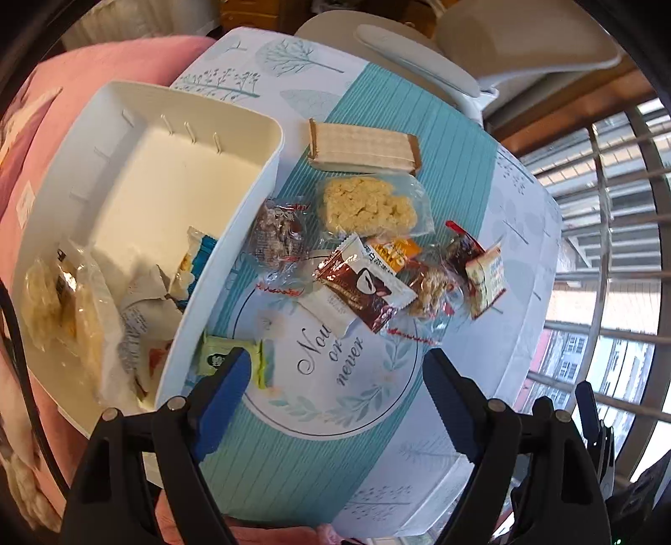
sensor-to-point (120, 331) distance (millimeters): 145
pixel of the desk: (453, 167)
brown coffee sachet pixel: (365, 289)
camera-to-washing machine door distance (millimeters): can't see any washing machine door
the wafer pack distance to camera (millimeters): 246
